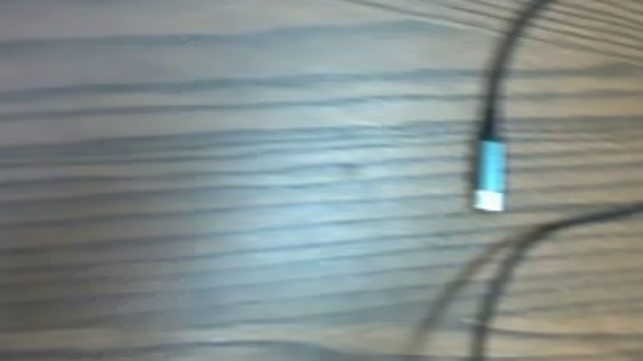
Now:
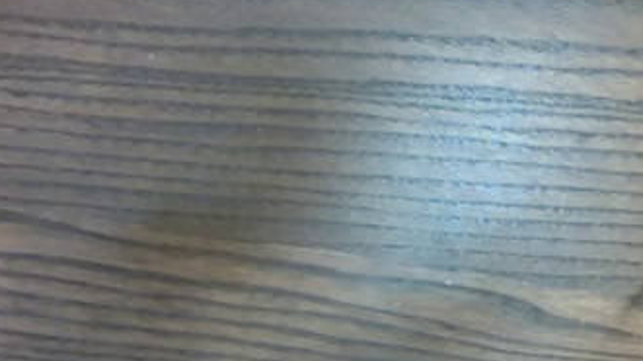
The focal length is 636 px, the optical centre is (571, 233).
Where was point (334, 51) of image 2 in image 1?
[38, 113]
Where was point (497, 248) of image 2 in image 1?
[271, 295]
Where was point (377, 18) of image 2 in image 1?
[87, 72]
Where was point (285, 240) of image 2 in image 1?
[8, 327]
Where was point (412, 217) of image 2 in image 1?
[165, 278]
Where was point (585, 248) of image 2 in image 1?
[370, 280]
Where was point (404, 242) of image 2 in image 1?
[160, 306]
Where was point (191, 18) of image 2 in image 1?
out of view
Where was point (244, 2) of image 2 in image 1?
out of view
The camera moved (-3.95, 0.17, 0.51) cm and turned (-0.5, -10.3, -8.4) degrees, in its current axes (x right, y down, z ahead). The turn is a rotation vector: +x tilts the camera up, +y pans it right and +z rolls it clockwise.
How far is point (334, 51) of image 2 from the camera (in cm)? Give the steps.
Same point in image 1: (38, 113)
Lens distortion: too large to triangulate
Depth ≈ 21.2 cm
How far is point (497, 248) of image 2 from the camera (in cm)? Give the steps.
Same point in image 1: (271, 295)
Lens distortion: small
Without the rotation = (271, 295) rotated by (0.5, 10.3, 8.4) degrees = (396, 252)
Parallax in x = 396 − 497 = -101 px
Pixels from centre = 396 − 571 = -175 px
Depth = (focal length × move right − pixels from centre × move ahead) ÷ parallax = (636 × (-3.95) − (-175) × 0.51) ÷ (-101) = (-2512.2 − (-89.25)) ÷ (-101) = -2422.95 ÷ (-101) = 24.0 cm
